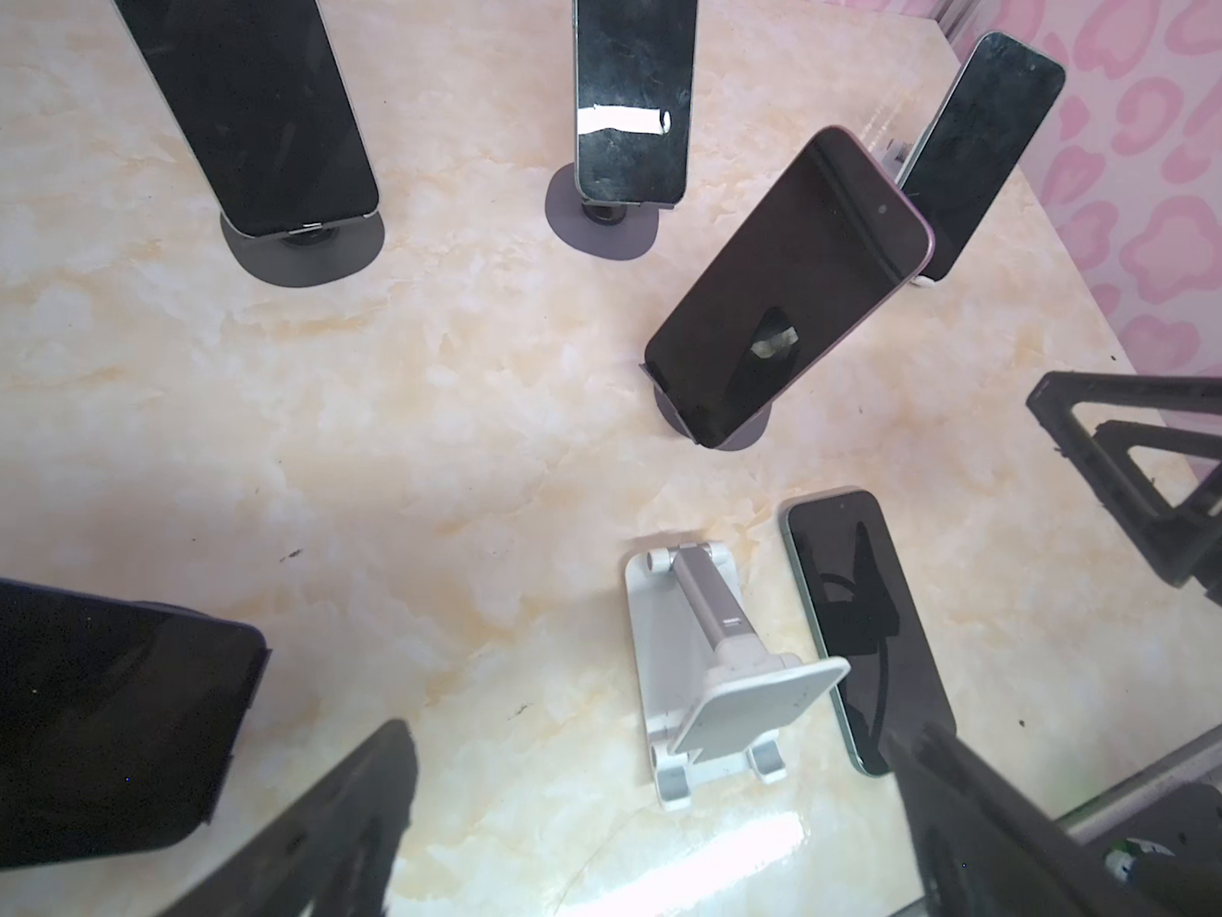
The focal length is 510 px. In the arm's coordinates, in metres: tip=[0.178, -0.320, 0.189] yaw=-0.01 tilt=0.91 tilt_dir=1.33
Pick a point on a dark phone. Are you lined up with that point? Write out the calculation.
Dark phone: at (86, 715)
Going straight down, the gripper lands at: (548, 722)
Offset right in the picture ≈ -0.152 m
Offset up in the picture ≈ 0.005 m
Picture right, in the arm's axes = (cos(yaw), sin(yaw)) = (cos(-0.01), sin(-0.01)) = (1.000, -0.010)
Picture up, in the arm's axes = (-sin(yaw), cos(yaw)) = (0.010, 1.000)
Move = offset right * picture right + offset up * picture up = -0.152 * (1.000, -0.010) + 0.005 * (0.010, 1.000) = (-0.152, 0.007) m
Target = tip + move = (0.178, -0.320) + (-0.152, 0.007) = (0.026, -0.313) m
Distance to move = sqrt((-0.152)^2 + 0.007^2) = 0.152 m
Lined up (within 0.02 m)? 0.152 >= 0.02, so no
